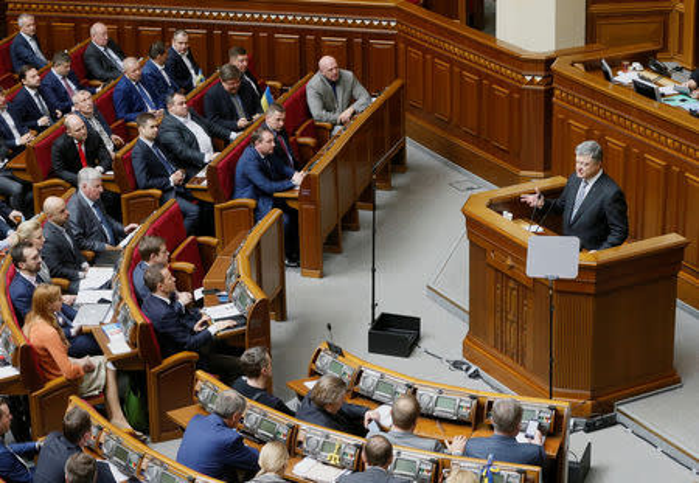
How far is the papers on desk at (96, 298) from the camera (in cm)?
1692.2
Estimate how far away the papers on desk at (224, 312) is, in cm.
1625.0
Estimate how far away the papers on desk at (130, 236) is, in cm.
1843.7
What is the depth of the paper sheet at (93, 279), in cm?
1746.9
